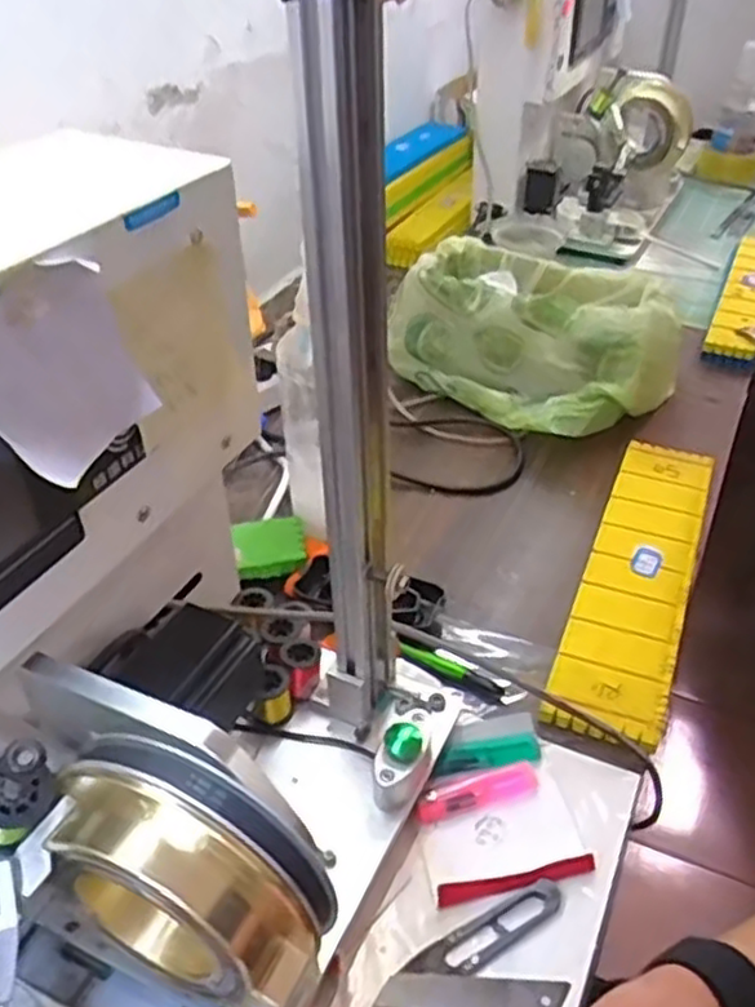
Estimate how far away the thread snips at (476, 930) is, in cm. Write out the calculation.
Opposite edges: (412, 974), (557, 884)
Actual span ~ 9.4 cm
Span in the image = sqrt((557 - 412)**2 + (974 - 884)**2) = 171 px
Focal length ~ 830 px
Distance = focal length * actual span / span in the image = 830 * 9.4 / 171 = 45.6 cm
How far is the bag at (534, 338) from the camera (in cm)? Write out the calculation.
Opposite edges: (388, 310), (679, 369)
Actual span ~ 31.0 cm
Span in the image = sqrt((679 - 388)**2 + (369 - 310)**2) = 297 px
Distance = focal length * actual span / span in the image = 830 * 31.0 / 297 = 86.6 cm
